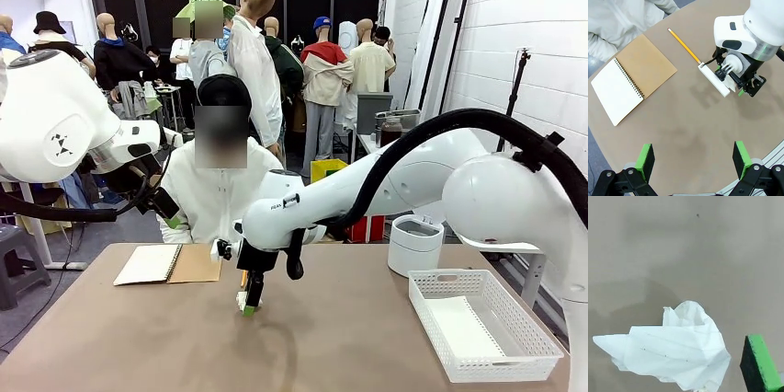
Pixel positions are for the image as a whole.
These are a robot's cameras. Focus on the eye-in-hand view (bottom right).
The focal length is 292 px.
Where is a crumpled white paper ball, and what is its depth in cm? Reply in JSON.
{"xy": [670, 351], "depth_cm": 12.3}
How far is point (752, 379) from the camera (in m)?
0.11
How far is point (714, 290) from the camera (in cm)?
16.3
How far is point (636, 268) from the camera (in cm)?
16.3
